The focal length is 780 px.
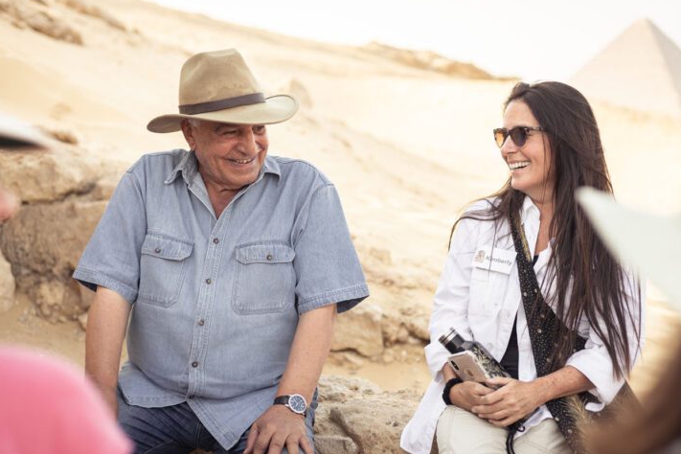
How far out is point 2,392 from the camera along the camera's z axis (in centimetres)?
125

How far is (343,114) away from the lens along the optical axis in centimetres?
3005

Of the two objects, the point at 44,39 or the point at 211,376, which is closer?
the point at 211,376

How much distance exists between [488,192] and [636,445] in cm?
1629

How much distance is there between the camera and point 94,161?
5840 millimetres

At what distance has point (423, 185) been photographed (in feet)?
53.4

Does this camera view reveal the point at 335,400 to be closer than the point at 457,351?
No

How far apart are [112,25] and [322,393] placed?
17.2 meters

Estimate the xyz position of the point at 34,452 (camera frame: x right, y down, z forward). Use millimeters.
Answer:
(-490, 360, 1255)

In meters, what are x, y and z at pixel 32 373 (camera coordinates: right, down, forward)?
(-0.50, 0.24, 1.27)

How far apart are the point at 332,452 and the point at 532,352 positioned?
964mm

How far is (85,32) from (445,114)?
15.5m

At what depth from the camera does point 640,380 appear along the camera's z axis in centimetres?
391

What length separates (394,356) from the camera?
594cm

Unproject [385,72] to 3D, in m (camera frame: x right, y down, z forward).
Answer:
(2.16, -7.42, 37.56)

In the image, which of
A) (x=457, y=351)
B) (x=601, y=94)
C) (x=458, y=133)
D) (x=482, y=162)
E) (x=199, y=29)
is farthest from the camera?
(x=199, y=29)

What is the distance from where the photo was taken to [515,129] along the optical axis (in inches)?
129

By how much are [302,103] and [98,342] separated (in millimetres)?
16228

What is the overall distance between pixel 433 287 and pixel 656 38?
32.3 meters

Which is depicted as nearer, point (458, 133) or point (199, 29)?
point (458, 133)

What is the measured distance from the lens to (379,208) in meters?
12.3

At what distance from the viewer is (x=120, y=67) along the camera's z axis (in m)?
16.5

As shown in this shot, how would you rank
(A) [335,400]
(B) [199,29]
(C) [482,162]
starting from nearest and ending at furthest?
(A) [335,400] → (C) [482,162] → (B) [199,29]
